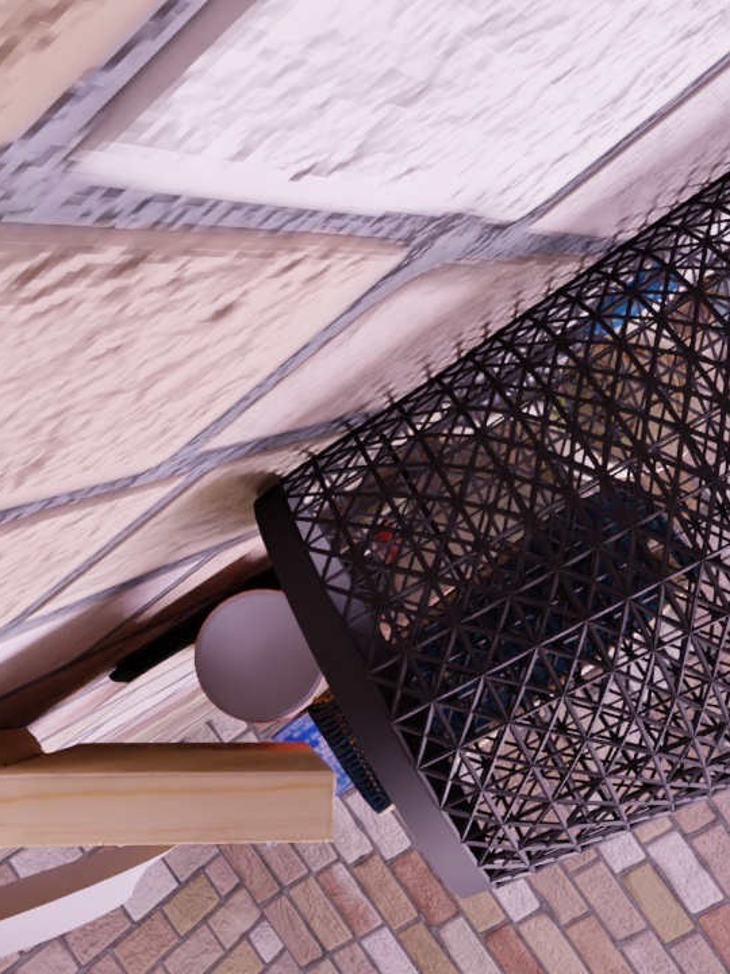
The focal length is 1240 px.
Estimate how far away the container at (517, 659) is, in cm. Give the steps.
Edge pixels: (316, 551), (699, 554)
Actual size across the line of sight: about 20.7 cm
Size in pixels = sqrt((699 - 316)^2 + (554 - 551)^2) = 383 px
Distance = focal length * actual size / size in pixels = 1240 * 20.7 / 383 = 67.0 cm
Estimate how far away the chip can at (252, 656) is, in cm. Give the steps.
Edge pixels: (227, 598), (285, 719)
Actual size across the line of sight: about 7.4 cm
Size in pixels = sqrt((285 - 227)^2 + (719 - 598)^2) = 134 px
Distance = focal length * actual size / size in pixels = 1240 * 7.4 / 134 = 68.5 cm
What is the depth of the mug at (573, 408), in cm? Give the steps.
Edge pixels: (422, 423), (713, 371)
Actual size across the line of sight: about 15.0 cm
Size in pixels = sqrt((713 - 422)^2 + (423 - 371)^2) = 296 px
Distance = focal length * actual size / size in pixels = 1240 * 15.0 / 296 = 62.8 cm
